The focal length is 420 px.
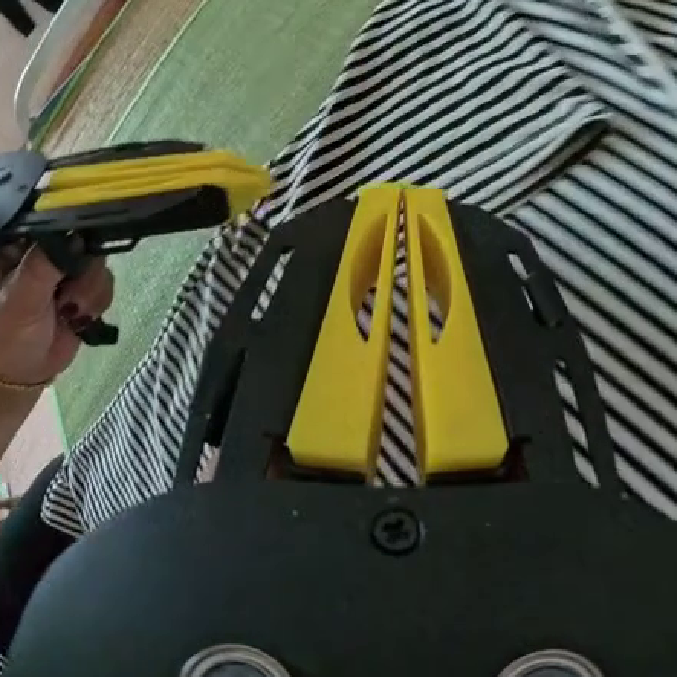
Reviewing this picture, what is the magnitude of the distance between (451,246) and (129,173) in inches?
5.93

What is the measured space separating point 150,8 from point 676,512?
0.739m

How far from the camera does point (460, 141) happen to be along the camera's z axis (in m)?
0.195

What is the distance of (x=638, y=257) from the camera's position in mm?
150

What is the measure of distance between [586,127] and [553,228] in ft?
0.168

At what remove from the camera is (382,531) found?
0.057 meters

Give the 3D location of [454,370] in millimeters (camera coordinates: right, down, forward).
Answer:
(20, 6, 75)

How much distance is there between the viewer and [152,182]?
6.60 inches

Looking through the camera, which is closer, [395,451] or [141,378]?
[395,451]

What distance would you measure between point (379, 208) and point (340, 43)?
222 mm

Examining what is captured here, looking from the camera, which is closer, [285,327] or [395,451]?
[285,327]

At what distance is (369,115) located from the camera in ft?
0.732

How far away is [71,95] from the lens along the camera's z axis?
0.566 metres

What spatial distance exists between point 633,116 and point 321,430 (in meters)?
0.188

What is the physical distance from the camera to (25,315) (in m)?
0.192

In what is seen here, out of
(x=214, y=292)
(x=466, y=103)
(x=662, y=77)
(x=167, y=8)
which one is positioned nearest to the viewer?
(x=662, y=77)

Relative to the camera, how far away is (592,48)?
15.0cm

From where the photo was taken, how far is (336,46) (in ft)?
0.815

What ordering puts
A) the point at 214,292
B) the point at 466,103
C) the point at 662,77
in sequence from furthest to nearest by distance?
1. the point at 214,292
2. the point at 466,103
3. the point at 662,77

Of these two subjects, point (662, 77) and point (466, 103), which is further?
point (466, 103)

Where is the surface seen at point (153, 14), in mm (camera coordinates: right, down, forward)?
(-276, -413, 443)

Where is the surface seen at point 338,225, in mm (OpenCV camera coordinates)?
(0, -26, 99)

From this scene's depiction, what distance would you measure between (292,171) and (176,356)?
0.530ft
